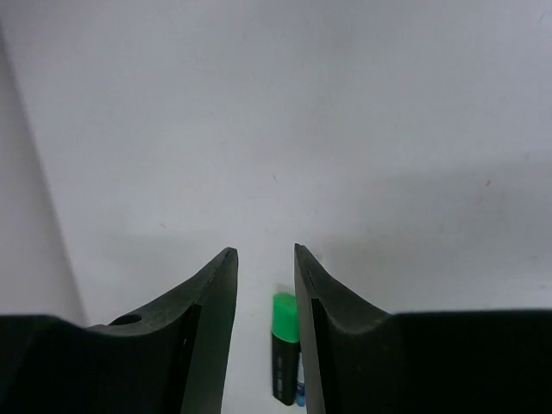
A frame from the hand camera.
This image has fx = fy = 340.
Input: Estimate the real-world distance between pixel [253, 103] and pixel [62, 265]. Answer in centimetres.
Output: 50.6
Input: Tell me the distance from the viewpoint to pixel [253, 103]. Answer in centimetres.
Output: 25.5
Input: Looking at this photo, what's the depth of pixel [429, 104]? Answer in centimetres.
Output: 18.4
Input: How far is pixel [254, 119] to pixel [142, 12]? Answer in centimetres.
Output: 16.0
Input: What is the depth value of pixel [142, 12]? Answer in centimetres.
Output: 30.7
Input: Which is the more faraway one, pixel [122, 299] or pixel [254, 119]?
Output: pixel [122, 299]
